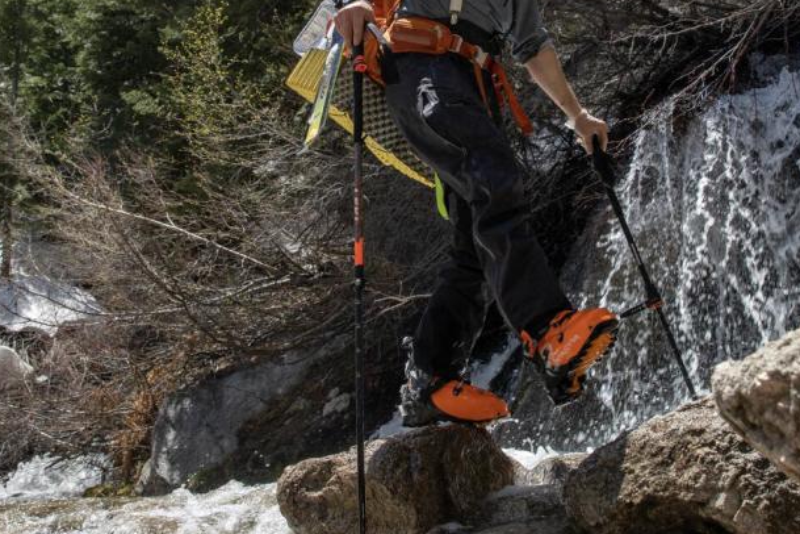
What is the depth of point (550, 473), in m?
4.75
